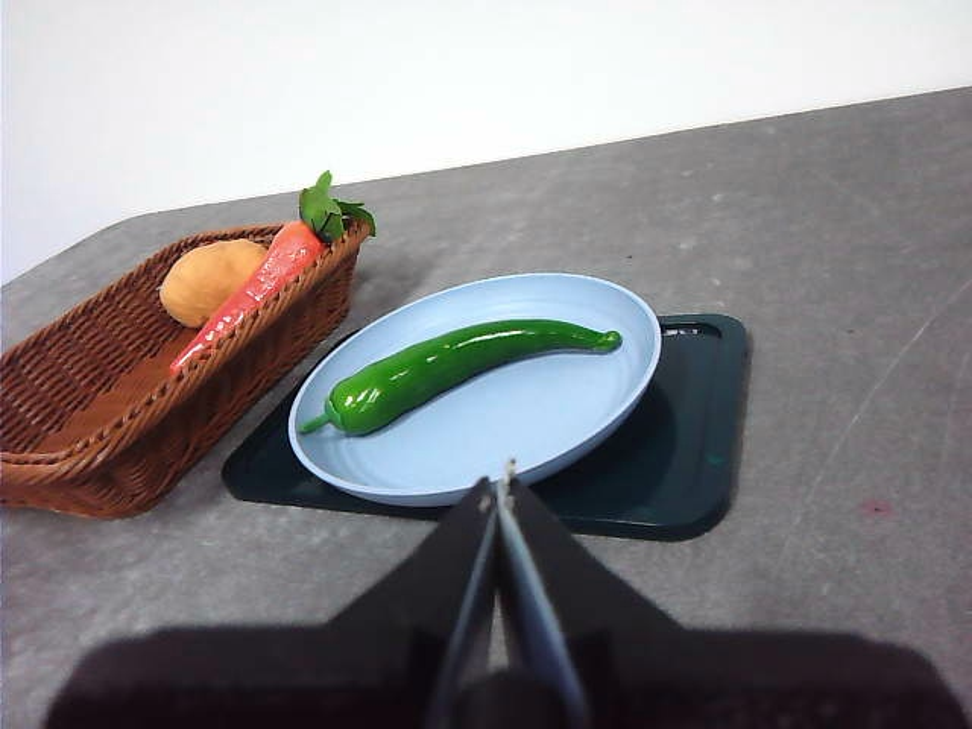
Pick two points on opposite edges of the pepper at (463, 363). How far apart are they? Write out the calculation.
True span ≈ 14.5 cm
Edge pixels: (324, 411), (577, 325)
Span in the image = √((577 - 324)² + (411 - 325)²) = 267 px
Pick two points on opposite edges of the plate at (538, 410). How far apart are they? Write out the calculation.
True span ≈ 18.9 cm
Edge pixels: (289, 438), (659, 341)
Span in the image = √((659 - 289)² + (438 - 341)²) = 383 px
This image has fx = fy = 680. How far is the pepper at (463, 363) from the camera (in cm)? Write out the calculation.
Distance = focal length × true span / span in the image = 680 × 14.5 / 267 = 36.9 cm
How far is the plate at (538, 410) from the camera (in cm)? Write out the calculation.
Distance = focal length × true span / span in the image = 680 × 18.9 / 383 = 33.6 cm
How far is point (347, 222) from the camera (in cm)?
50.0
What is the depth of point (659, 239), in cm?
50.5
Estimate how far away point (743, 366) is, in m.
0.349
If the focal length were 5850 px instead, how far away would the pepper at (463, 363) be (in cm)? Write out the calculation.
Distance = focal length × true span / span in the image = 5850 × 14.5 / 267 = 317.7 cm
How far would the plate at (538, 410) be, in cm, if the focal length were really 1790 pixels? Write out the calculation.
Distance = focal length × true span / span in the image = 1790 × 18.9 / 383 = 88.3 cm
